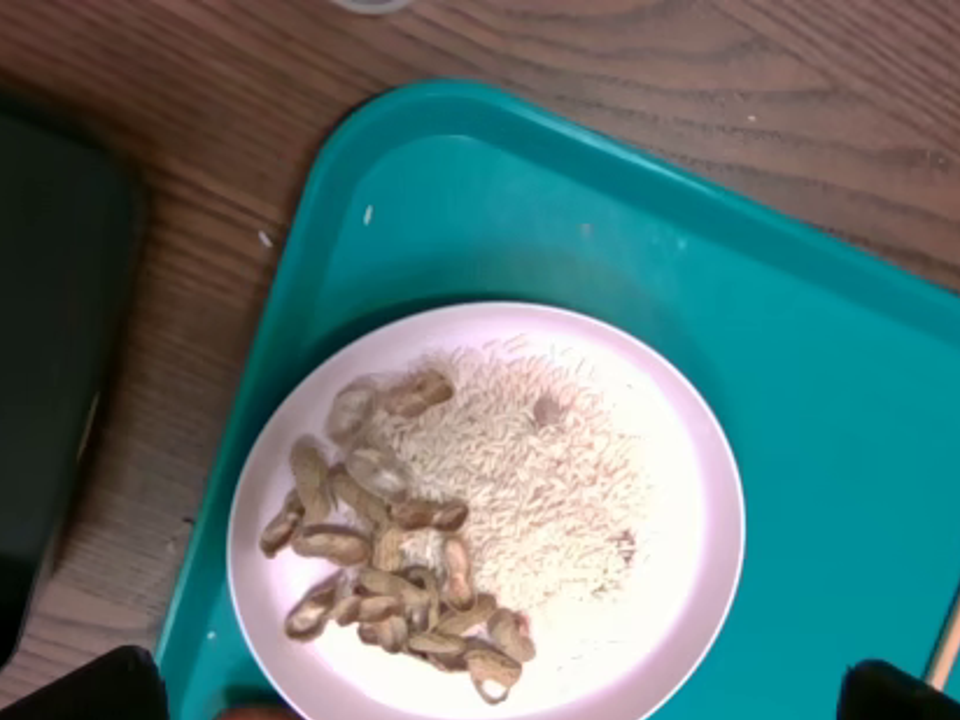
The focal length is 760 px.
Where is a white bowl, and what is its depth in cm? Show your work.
Location: (404, 711)
Opposite edges: (229, 539), (742, 539)
Apparent span = 742 − 229 = 513 px
Physical span ≈ 18.4 cm
Distance from the camera = focal length × physical span ÷ apparent span = 760 × 18.4 ÷ 513 = 27.3 cm
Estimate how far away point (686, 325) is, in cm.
27.8
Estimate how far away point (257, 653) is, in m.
0.270
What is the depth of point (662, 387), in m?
0.268
